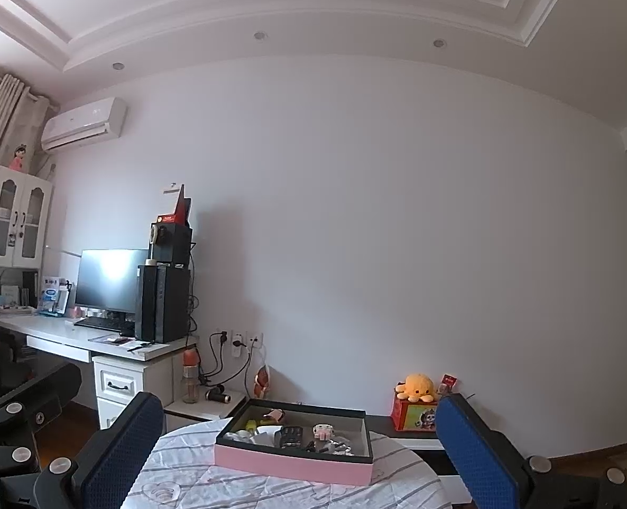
1. Ranking the shallow pink box and the spot at pixel (202, 413) by distance from the camera, which comes out farther?
spot at pixel (202, 413)
